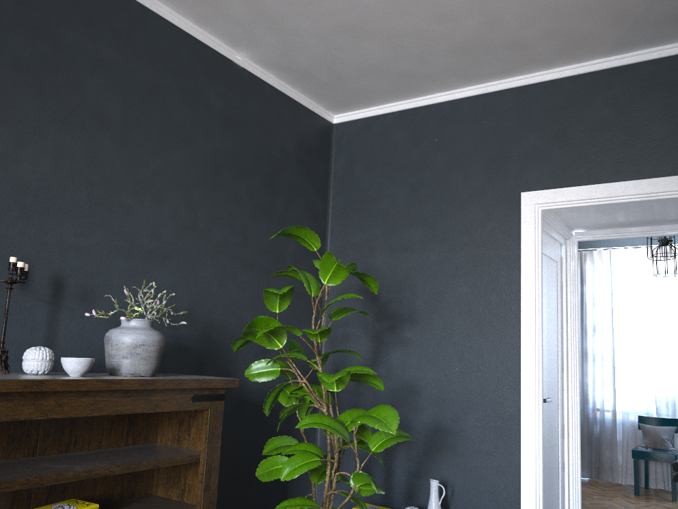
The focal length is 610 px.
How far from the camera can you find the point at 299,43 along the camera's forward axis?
3388 mm

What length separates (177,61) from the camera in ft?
10.4

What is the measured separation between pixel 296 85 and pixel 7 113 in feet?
6.27

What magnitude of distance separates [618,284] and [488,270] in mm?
4584

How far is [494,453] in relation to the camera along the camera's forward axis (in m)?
3.37

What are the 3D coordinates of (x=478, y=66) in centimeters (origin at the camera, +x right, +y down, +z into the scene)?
(81, -110, 354)

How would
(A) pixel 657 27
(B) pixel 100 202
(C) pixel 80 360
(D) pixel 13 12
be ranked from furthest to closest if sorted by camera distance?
1. (A) pixel 657 27
2. (B) pixel 100 202
3. (D) pixel 13 12
4. (C) pixel 80 360

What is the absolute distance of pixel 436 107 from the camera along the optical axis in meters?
3.95

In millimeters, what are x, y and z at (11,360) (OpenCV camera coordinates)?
(-1273, 410, 2353)

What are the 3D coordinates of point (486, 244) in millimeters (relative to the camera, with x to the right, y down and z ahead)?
(880, -59, 3601)

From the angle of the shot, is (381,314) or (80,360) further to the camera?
(381,314)

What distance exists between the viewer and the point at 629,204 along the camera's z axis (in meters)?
3.48

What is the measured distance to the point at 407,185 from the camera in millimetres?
3966

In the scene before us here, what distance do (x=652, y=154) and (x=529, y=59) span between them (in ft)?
2.79

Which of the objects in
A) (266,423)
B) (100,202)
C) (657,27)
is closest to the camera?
(100,202)

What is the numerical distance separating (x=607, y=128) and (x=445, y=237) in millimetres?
1087

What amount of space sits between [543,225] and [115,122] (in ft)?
8.17

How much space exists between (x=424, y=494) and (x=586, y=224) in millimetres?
2016

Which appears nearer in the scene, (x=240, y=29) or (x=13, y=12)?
(x=13, y=12)

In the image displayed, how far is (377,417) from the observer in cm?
238

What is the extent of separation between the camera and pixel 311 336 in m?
2.83

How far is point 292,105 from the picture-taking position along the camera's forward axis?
3.98 meters

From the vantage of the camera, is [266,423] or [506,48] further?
[266,423]
